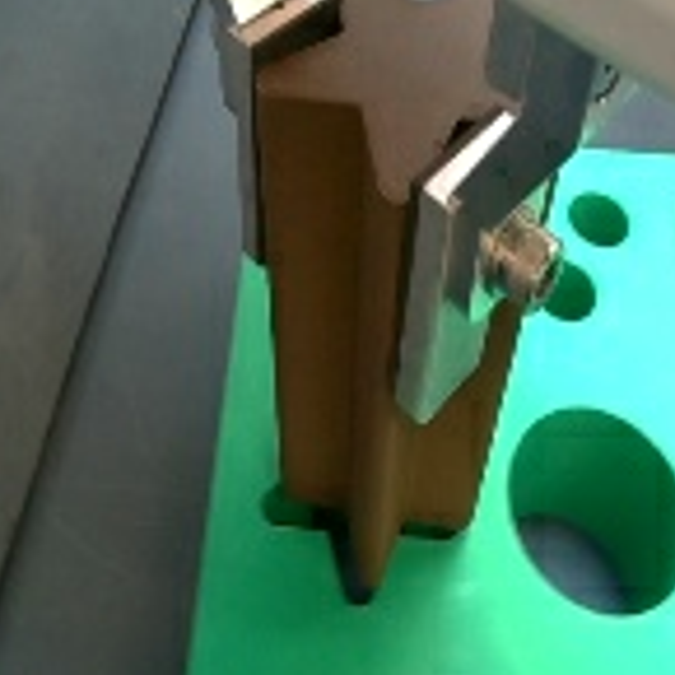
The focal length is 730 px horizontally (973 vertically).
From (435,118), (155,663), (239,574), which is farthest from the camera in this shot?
(155,663)

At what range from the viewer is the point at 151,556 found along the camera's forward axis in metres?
0.250

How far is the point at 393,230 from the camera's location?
0.398 ft

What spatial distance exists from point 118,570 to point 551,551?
15.0cm

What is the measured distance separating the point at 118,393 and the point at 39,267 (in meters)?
0.048

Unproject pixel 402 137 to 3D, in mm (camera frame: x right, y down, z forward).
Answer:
(11, -25, 125)

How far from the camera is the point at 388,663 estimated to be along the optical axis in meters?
0.184

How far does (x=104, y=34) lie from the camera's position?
1.133ft

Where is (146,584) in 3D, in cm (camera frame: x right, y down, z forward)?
(-6.6, 6.4, 24.5)

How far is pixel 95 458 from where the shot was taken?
0.269 metres

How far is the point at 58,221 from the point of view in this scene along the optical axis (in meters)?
0.297

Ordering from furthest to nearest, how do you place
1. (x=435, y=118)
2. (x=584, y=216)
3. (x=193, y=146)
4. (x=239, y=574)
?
(x=193, y=146) → (x=584, y=216) → (x=239, y=574) → (x=435, y=118)

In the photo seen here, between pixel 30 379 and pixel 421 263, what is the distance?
0.196 m

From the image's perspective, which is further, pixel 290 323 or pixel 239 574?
pixel 239 574

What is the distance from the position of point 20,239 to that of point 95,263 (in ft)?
0.112

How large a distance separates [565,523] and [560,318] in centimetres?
5.6

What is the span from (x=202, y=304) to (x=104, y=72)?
99 mm

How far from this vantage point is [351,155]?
0.133 meters

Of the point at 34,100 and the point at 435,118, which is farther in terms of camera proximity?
the point at 34,100

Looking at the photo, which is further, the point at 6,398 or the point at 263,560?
the point at 6,398

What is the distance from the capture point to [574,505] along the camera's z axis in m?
0.249

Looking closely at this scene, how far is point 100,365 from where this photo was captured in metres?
0.291

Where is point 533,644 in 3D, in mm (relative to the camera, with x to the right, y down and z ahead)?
(51, 60, 187)
